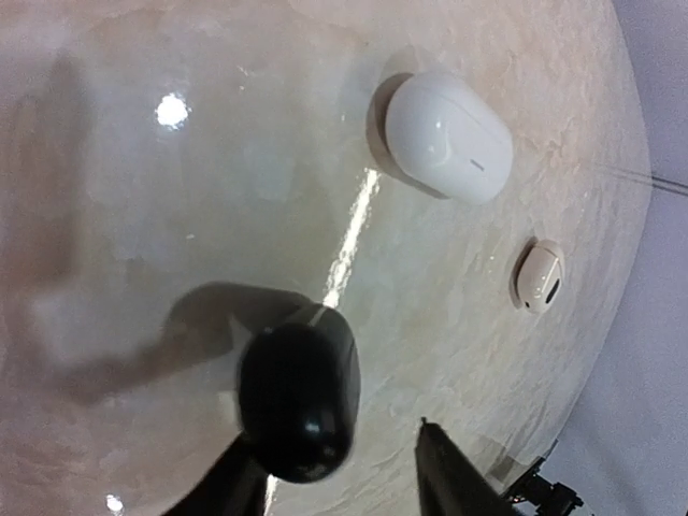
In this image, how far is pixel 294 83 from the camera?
0.099 m

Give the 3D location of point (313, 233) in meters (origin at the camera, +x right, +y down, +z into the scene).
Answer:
(-0.009, -0.006, 0.120)

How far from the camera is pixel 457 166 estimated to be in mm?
121

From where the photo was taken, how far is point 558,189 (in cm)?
23.4

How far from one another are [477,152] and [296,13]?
0.078 metres

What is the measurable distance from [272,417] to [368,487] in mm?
187

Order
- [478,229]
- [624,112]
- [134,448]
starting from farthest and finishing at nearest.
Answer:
[624,112], [478,229], [134,448]

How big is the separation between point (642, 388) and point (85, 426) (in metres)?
1.033

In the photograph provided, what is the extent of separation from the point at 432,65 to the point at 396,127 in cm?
4.1

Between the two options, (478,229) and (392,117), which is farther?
(478,229)

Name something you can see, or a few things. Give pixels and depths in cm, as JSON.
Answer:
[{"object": "black pill-shaped case", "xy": [299, 400], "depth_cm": 6.4}, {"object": "closed white case", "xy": [448, 152], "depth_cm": 11.6}]

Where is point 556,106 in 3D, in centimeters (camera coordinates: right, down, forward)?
(14.3, -9.7, 20.1)

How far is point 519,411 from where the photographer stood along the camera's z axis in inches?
14.21

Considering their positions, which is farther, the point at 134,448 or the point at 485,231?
the point at 485,231

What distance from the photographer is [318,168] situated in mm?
113

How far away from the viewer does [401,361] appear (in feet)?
0.570

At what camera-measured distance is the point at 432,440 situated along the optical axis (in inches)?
3.20

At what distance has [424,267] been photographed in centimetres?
16.1
